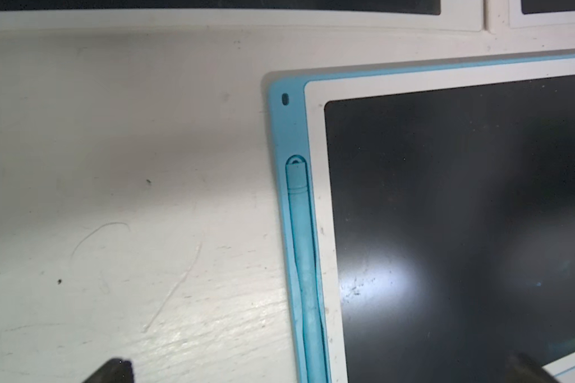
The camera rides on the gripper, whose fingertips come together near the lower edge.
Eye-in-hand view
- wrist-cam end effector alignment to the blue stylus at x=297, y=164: Left by 1.0 cm, then up by 0.9 cm
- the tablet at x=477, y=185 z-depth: 21.1 cm
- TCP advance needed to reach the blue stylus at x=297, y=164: 9.2 cm
